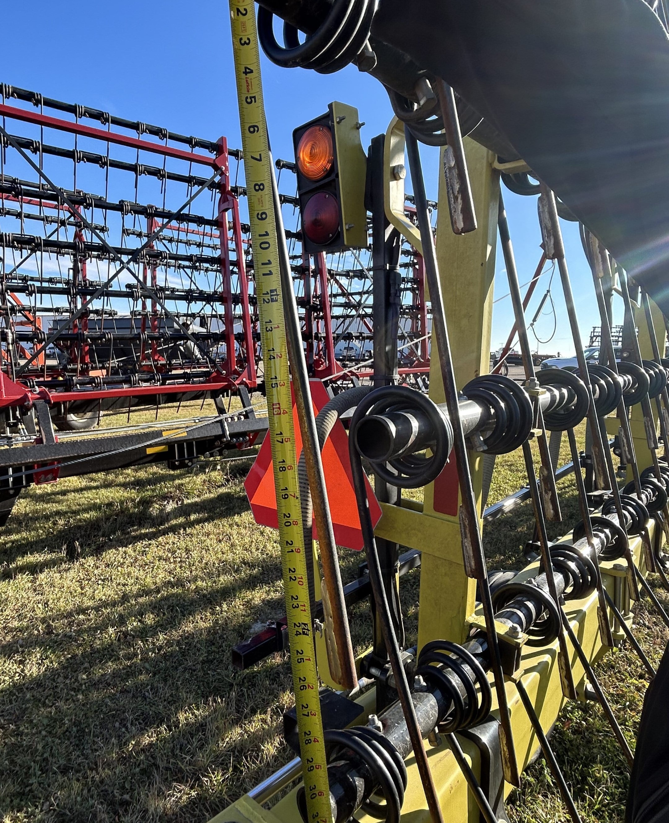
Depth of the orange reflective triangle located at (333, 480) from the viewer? approx. 110.8 cm
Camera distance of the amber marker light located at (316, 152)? approx. 109.6 cm
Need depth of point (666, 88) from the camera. approx. 63.2 cm
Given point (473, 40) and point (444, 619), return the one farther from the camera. point (444, 619)
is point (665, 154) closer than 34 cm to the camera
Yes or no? no
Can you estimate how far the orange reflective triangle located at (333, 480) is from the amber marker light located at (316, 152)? approx. 61.1 cm
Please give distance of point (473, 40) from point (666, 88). approx. 22.0 cm
